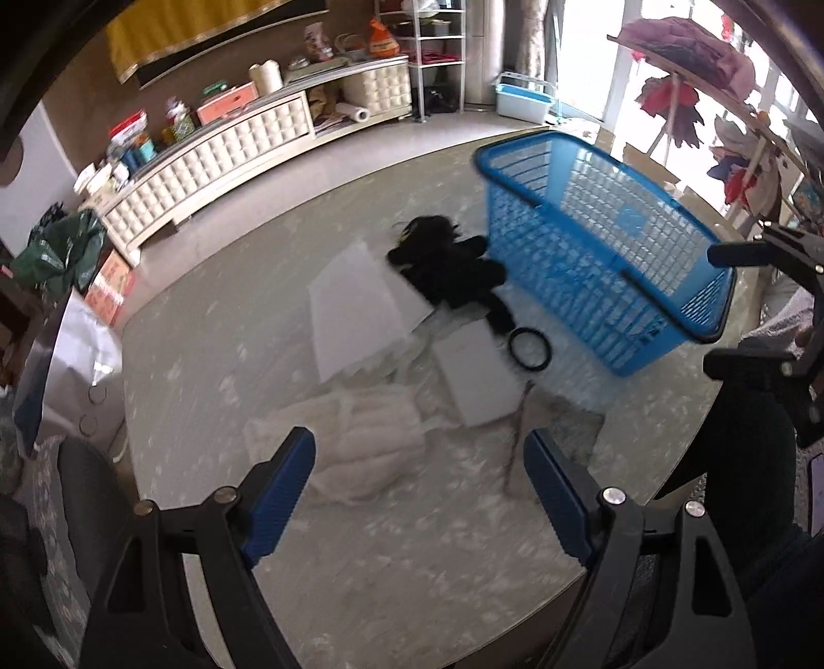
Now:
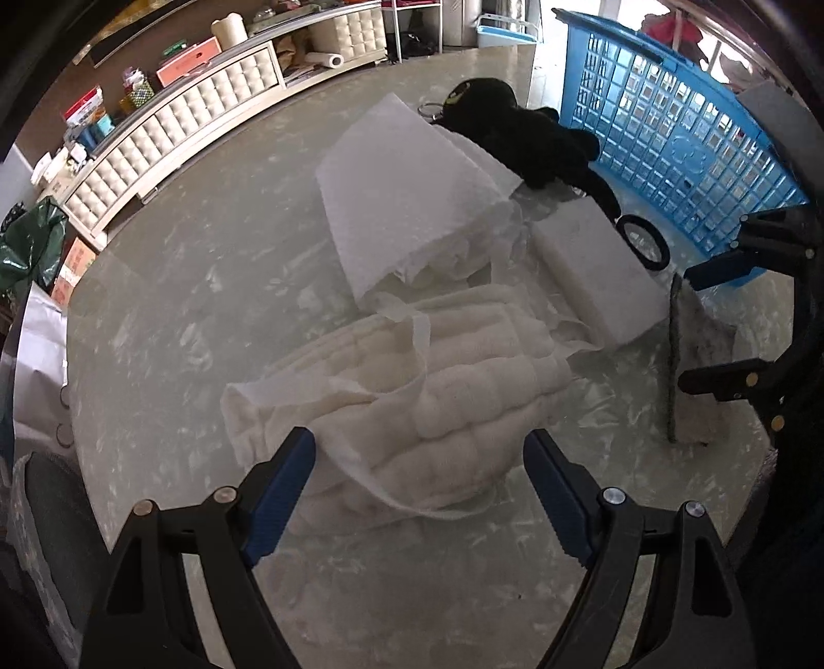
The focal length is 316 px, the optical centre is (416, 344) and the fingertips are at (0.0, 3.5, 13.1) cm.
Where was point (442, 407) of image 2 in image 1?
[349, 447]
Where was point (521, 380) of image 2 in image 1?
[391, 439]
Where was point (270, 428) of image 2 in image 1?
[269, 445]
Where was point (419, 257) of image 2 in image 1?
[355, 365]
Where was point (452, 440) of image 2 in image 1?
[354, 463]
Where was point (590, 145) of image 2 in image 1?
[498, 276]
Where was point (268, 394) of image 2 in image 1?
[271, 427]
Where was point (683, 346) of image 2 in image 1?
[524, 432]
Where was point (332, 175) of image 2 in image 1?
[317, 296]
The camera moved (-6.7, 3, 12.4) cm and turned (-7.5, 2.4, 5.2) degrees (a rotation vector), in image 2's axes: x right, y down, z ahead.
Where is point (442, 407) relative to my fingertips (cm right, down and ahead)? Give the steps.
Match in image 1: (349, 447)
Lens distortion: too large to triangulate
Depth by eye ~ 11.6 cm
Right of the camera = (x - centre x) * depth / focal length = (442 - 416) * 11.6 / 316 = 1.0 cm
Down from the camera = (y - centre y) * depth / focal length = (407 - 344) * 11.6 / 316 = 2.3 cm
Offset = (right, down, depth) - fingertips = (1.0, 2.3, 11.6) - (0.0, 3.5, 13.1) = (1.0, -1.2, -1.5) cm
Between the fingers? maybe
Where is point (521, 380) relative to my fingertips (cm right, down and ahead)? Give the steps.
Match in image 1: (391, 439)
Lens distortion: small
Corrected for the turn = (391, 439) rotated by (7.5, -2.4, -5.2) degrees = (385, 398)
Parallax in x = 385 - 521 = -136 px
Pixels from centre = 385 - 416 = -31 px
Depth = (focal length * move right - pixels from centre * move ahead) / parallax = (316 * (-6.7) - (-31) * 12.4) / (-136) = (-2117.2 - (-384.4)) / (-136) = -1732.8 / (-136) = 12.7 cm
Right of the camera ~ 4.4 cm
Down from the camera ~ 1.5 cm
Offset = (right, down, depth) - fingertips = (4.4, 1.5, 12.7) - (0.0, 3.5, 13.1) = (4.4, -2.0, -0.4) cm
Between the fingers? no
